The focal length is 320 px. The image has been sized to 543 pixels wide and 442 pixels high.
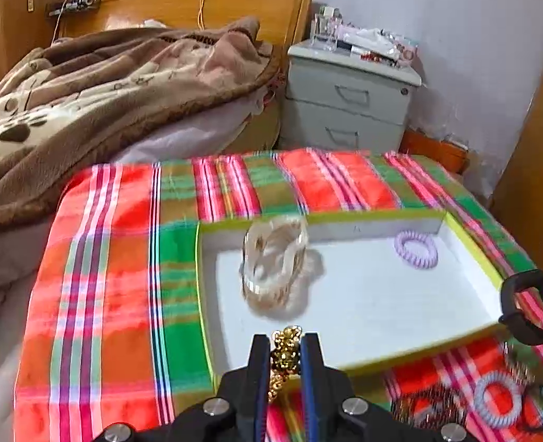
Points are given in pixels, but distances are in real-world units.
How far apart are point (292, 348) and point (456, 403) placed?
0.578ft

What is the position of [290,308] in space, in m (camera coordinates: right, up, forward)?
(0.015, -0.070, 0.252)

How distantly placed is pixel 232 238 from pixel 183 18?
139.6 centimetres

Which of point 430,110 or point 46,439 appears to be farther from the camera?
point 430,110

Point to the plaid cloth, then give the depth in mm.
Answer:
(104, 299), 241 mm

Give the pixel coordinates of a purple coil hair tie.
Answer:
(416, 249)

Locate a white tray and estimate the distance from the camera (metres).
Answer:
(372, 320), 0.248 metres

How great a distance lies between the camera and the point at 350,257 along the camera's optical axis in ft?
1.00

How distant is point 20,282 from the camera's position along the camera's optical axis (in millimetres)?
347

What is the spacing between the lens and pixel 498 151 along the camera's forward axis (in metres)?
1.22

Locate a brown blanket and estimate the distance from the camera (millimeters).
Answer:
[25,136], 543 millimeters

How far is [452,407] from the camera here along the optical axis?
7.39 inches

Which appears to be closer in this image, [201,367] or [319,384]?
[319,384]

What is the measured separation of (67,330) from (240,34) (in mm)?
916

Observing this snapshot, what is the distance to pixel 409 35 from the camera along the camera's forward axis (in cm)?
110.7

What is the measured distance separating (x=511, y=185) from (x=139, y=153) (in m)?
1.45

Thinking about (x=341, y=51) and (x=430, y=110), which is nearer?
(x=341, y=51)

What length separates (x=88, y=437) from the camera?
0.15 m

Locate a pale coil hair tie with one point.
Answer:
[497,398]

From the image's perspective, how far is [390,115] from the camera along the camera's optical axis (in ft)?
2.96

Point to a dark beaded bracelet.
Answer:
(424, 411)

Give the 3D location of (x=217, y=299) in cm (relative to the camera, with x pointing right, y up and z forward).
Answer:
(-4.4, -6.2, 25.2)

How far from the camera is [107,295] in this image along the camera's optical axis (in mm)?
243
